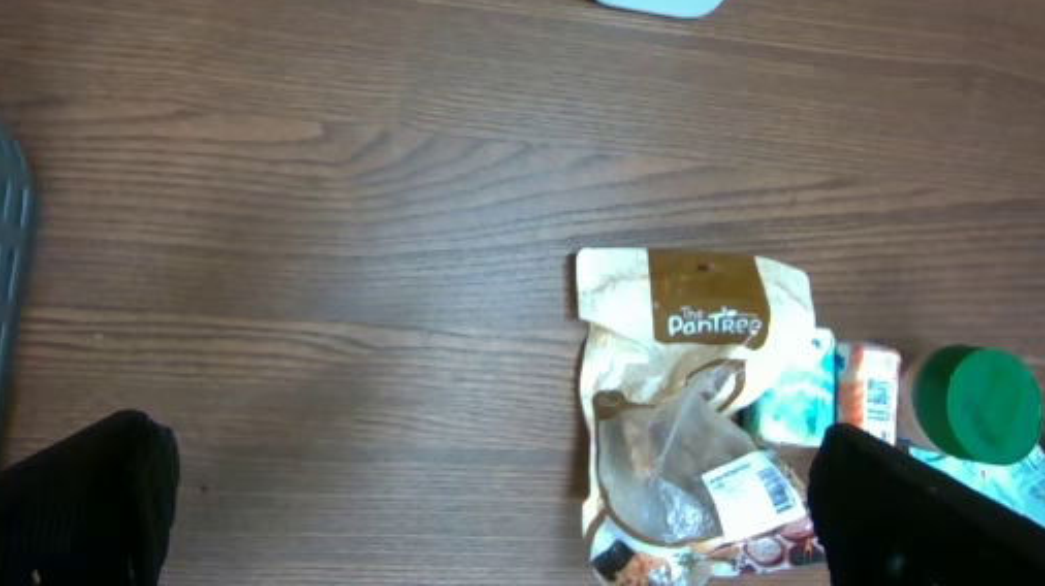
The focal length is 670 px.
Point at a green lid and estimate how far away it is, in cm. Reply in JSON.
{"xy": [975, 386], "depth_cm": 37.9}
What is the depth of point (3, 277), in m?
0.339
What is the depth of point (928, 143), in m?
0.501
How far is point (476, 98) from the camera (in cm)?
44.1
